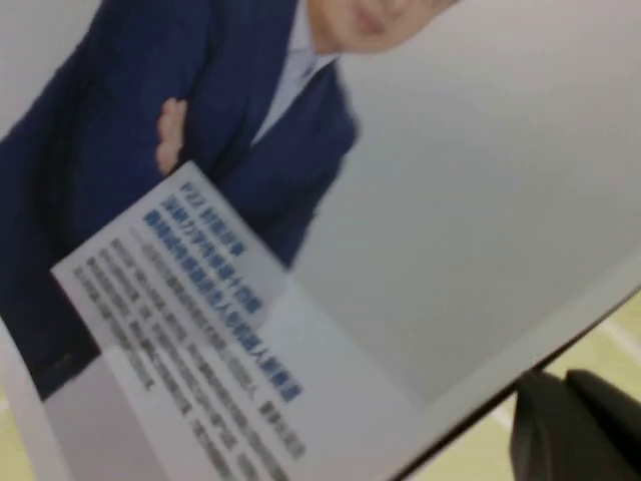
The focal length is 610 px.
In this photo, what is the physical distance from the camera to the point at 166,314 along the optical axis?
0.190 m

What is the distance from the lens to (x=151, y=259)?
7.59 inches

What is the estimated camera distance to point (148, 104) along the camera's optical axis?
197 millimetres

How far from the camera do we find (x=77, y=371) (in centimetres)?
18.9

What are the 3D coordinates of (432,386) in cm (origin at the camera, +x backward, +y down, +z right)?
(-18.4, 4.0, 3.4)

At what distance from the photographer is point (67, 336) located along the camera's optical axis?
190mm

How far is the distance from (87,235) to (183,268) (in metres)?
0.032

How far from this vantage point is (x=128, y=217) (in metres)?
0.194

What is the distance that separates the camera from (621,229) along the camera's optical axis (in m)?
0.190

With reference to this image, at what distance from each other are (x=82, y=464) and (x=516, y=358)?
0.135m

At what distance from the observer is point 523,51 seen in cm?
19.6

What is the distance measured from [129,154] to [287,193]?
0.172ft

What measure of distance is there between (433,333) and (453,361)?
10 millimetres

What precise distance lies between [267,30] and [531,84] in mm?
86

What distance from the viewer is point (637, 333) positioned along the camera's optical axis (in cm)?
19.1

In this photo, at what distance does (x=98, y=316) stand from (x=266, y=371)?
2.18 inches

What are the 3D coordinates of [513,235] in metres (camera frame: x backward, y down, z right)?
(-0.190, -0.006, 0.061)

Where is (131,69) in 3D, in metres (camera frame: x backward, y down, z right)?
(-0.198, -0.060, -0.060)
